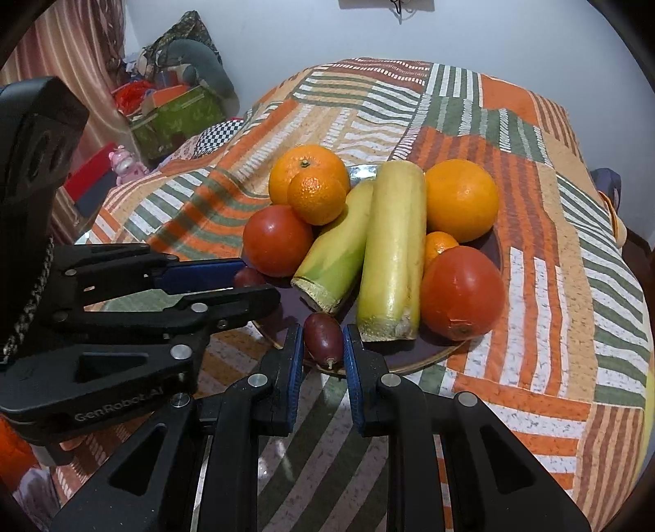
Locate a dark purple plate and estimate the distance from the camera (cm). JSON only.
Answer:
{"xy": [434, 350], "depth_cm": 11.8}

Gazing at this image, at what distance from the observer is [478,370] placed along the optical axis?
113mm

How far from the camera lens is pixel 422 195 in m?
0.136

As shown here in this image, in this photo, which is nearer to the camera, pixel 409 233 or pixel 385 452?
pixel 385 452

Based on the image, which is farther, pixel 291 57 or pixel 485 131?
pixel 291 57

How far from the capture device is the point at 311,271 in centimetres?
14.3

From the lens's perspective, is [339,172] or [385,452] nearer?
[385,452]

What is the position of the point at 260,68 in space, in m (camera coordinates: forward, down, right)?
(1.025, -1.110, -0.319)

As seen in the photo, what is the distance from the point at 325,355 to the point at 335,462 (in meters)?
0.058

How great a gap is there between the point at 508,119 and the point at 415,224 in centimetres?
34.2

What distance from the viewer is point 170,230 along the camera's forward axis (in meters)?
0.225

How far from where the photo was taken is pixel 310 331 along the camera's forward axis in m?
0.120

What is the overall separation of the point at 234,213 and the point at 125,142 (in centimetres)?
156.2

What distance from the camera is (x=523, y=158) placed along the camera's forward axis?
222 millimetres

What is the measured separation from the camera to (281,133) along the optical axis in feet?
0.999

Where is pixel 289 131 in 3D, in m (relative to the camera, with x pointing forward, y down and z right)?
(0.310, -0.193, -0.041)

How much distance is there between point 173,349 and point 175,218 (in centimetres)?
20.1

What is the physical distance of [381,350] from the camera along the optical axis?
0.129 meters
